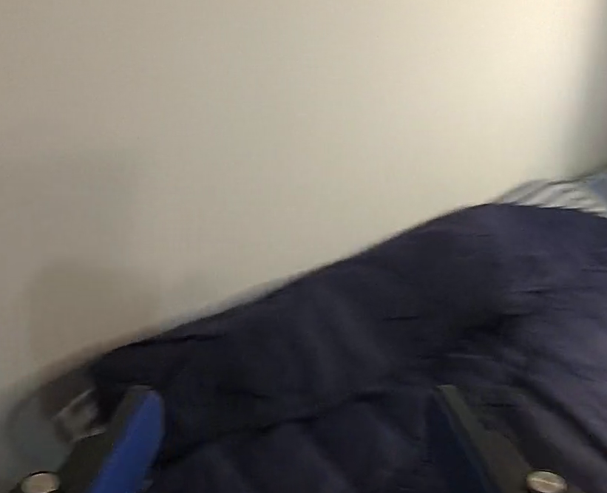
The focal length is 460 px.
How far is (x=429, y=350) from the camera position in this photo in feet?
1.139

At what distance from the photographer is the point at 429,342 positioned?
35.4 cm

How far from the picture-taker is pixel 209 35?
329 millimetres

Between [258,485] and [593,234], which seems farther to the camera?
[593,234]

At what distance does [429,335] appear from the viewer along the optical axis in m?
0.359

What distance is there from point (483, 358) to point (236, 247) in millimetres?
265

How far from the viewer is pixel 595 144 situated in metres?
0.783

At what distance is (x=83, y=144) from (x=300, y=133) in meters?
0.203

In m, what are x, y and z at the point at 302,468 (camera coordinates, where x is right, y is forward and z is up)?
(0.000, 0.270, -0.146)

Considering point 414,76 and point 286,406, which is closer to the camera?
point 286,406

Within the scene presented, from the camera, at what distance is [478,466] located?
8.3cm

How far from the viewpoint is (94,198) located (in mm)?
349

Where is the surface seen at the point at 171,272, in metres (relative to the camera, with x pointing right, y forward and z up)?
(-0.131, 0.432, -0.025)

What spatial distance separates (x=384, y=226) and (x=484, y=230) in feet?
0.450

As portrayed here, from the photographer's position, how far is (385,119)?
18.67 inches

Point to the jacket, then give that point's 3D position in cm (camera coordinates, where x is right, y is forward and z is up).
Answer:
[525,410], at (17.1, 29.8, -12.3)

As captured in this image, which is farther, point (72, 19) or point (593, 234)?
point (593, 234)

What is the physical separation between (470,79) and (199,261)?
0.390 meters
